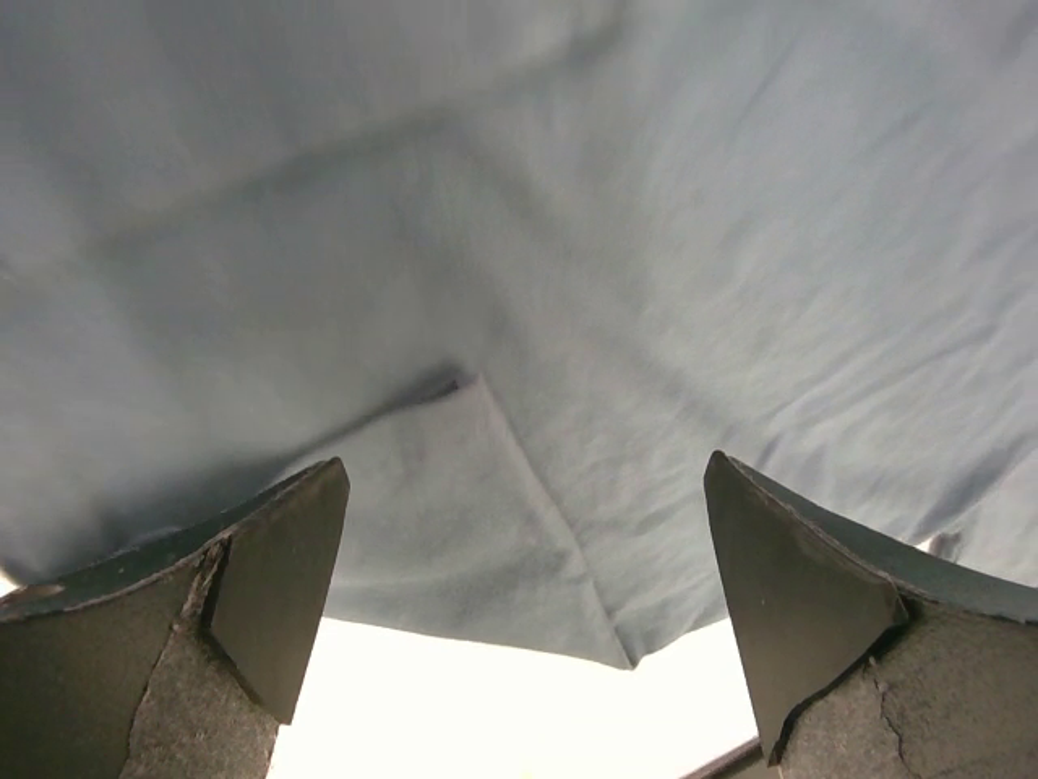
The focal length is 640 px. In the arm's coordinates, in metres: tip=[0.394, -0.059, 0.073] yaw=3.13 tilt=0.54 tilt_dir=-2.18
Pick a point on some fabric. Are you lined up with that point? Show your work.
Fabric: at (701, 226)
Where the gripper would land: (463, 377)
Gap right in the picture ~ 0.080 m
Gap up in the picture ~ 0.041 m
Picture right, in the arm's axes = (cos(yaw), sin(yaw)) = (cos(3.13), sin(3.13)) = (-1.000, 0.012)
Picture up, in the arm's axes = (-sin(yaw), cos(yaw)) = (-0.012, -1.000)
Move = gap right * picture right + gap up * picture up = 0.080 * (-1.000, 0.012) + 0.041 * (-0.012, -1.000) = (-0.080, -0.040) m
Goal = tip + move = (0.394, -0.059) + (-0.080, -0.040) = (0.314, -0.099) m
Length of the move = sqrt((-0.080)**2 + (-0.040)**2) = 0.089 m
Lined up (within 0.02 m)? 0.089 >= 0.02, so no
